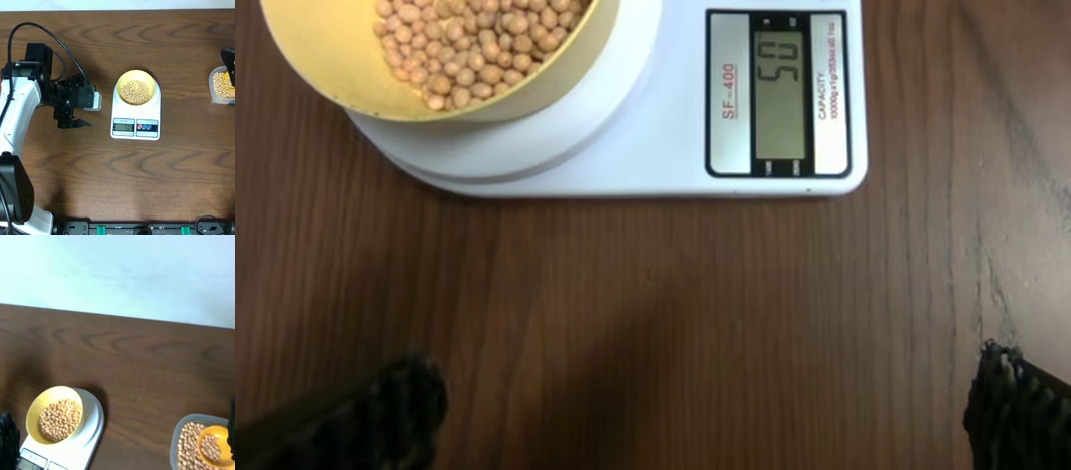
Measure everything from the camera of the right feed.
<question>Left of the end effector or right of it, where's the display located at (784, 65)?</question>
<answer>right</answer>
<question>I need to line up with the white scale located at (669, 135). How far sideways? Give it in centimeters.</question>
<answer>1.5 centimeters to the left</answer>
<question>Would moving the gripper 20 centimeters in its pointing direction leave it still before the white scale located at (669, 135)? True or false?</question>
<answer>false</answer>
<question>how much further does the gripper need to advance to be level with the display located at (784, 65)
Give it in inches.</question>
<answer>5.8 inches</answer>
